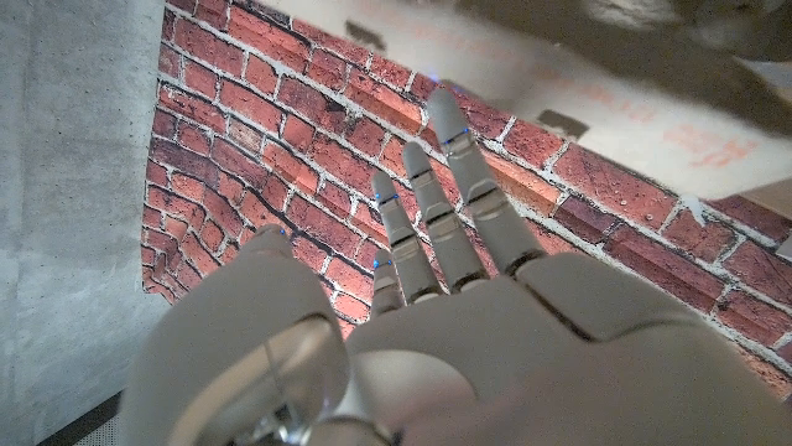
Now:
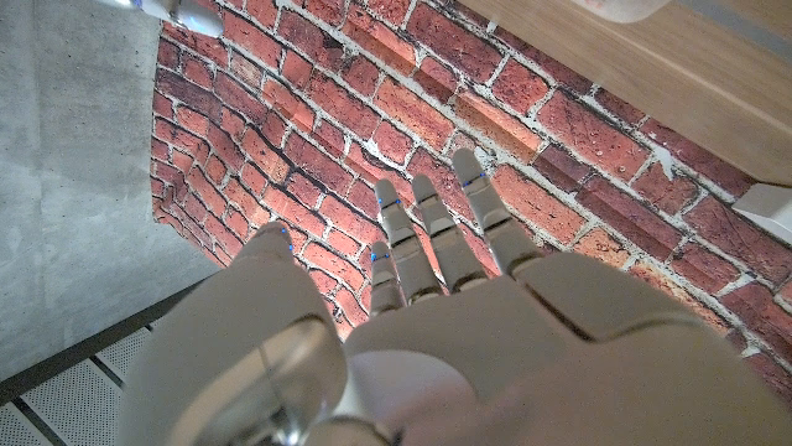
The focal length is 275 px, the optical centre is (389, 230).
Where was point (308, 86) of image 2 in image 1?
[311, 148]
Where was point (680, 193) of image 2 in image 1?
[715, 240]
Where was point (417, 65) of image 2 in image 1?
[424, 123]
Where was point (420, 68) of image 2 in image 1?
[427, 127]
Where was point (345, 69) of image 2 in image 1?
[349, 131]
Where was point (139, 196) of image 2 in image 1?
[128, 265]
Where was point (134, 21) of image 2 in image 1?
[129, 94]
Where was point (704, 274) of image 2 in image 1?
[756, 324]
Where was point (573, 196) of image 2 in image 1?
[600, 247]
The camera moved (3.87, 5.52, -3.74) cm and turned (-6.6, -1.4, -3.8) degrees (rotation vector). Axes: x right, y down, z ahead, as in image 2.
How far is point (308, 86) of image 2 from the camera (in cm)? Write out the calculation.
In image 1: (311, 148)
Lens distortion: small, but non-square pixels can throw off triangulation
Depth by eye ≈ 63.0 cm
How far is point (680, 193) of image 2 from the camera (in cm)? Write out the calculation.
In image 1: (715, 240)
Lens distortion: small
Corrected for the turn = (715, 240) rotated by (6.6, 1.4, 3.8) degrees = (731, 231)
Disparity in x = 731 − 680 = 51 px
Pixels from centre = 731 − 389 = 342 px
Depth = (focal length × move right − pixels from centre × move ahead) ÷ disparity = (275 × 3.87 − 342 × (-3.74)) ÷ 51 = (1064.25 − (-1279.08)) ÷ 51 = 2343.33 ÷ 51 = 45.9 cm
